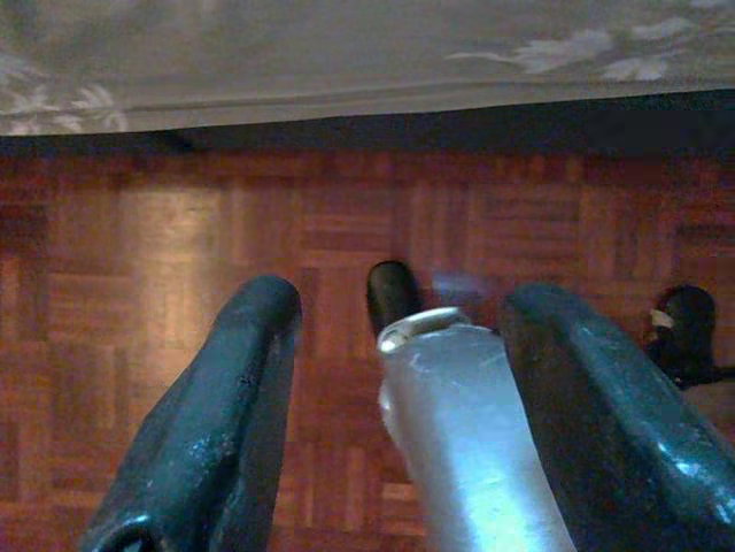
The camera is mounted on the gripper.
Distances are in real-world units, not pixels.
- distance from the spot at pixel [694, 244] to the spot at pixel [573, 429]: 69.5 cm
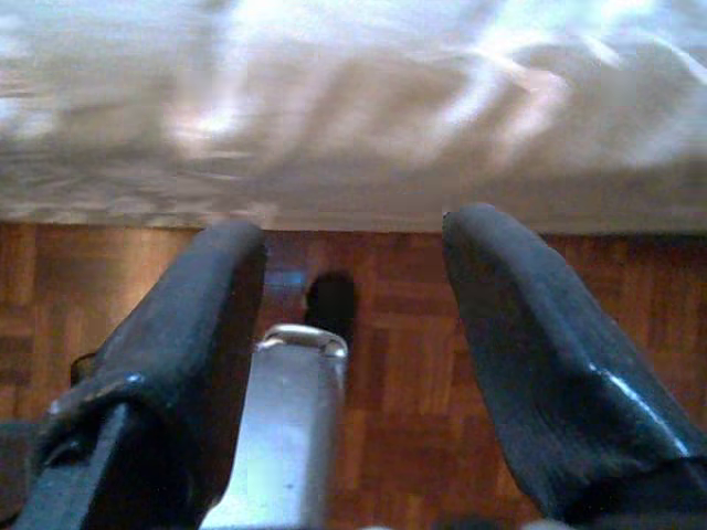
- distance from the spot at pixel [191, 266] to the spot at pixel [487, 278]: 5.0 cm
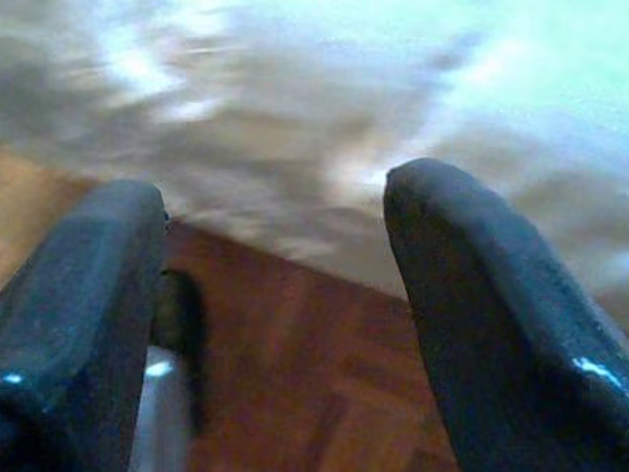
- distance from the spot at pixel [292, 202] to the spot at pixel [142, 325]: 20.8 cm
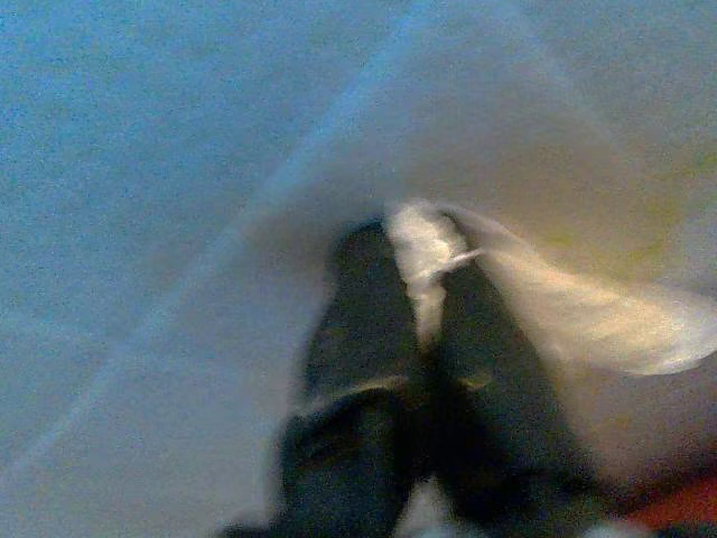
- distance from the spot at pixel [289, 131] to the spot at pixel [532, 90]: 4.2 cm
